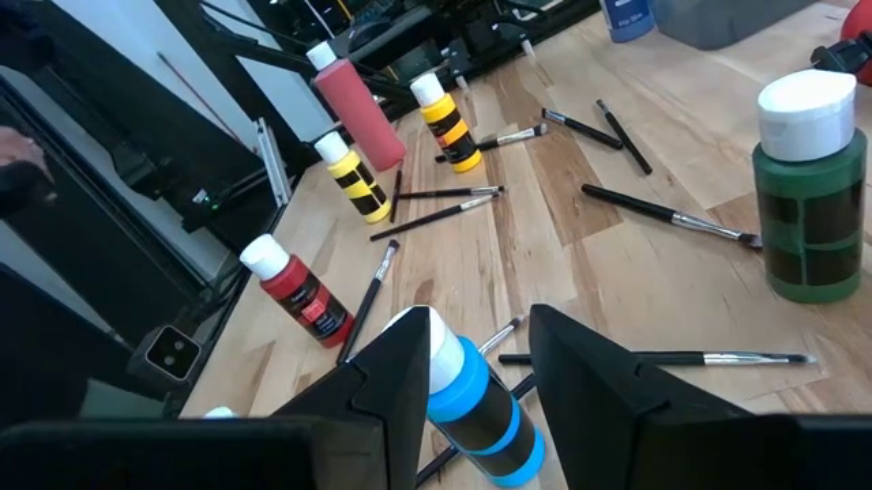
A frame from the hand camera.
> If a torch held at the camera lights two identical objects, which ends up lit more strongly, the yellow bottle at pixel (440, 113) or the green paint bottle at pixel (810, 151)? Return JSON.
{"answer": "the green paint bottle"}
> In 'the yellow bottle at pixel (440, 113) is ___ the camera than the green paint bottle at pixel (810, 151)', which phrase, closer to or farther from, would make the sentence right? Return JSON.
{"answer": "farther from"}
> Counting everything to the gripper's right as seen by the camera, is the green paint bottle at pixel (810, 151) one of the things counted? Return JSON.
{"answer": "yes"}
